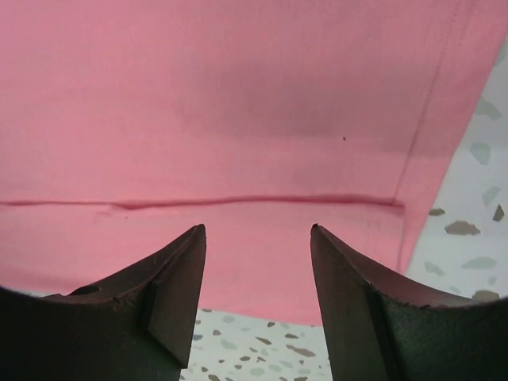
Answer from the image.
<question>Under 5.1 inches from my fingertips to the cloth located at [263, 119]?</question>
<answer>yes</answer>
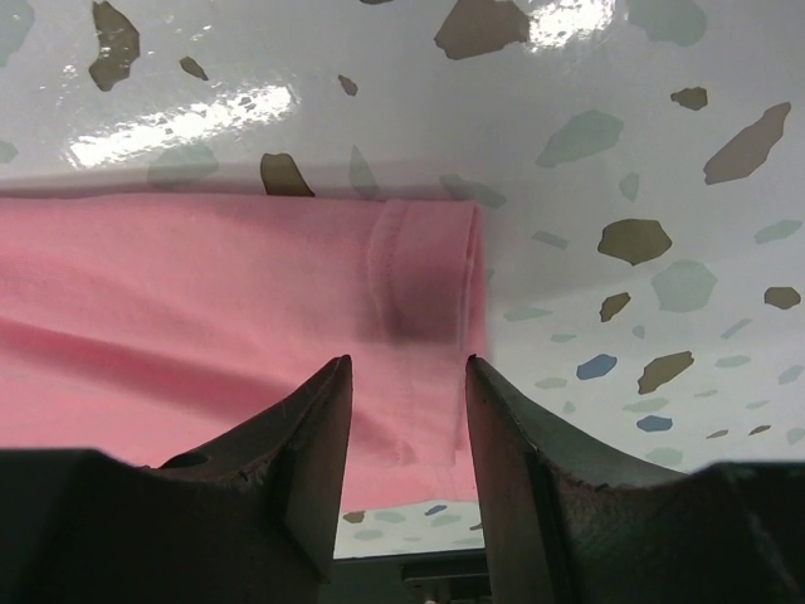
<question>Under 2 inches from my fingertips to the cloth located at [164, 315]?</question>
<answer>no</answer>
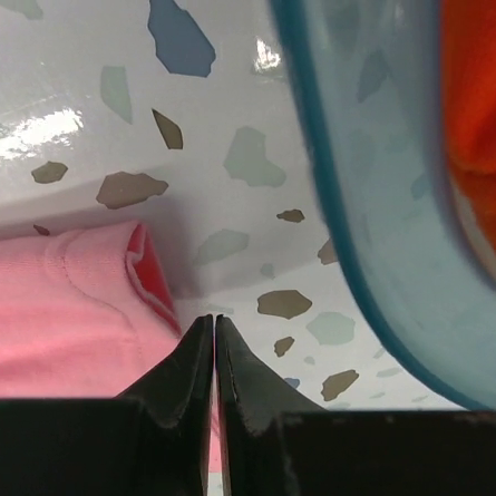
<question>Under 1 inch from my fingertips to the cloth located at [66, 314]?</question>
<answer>no</answer>
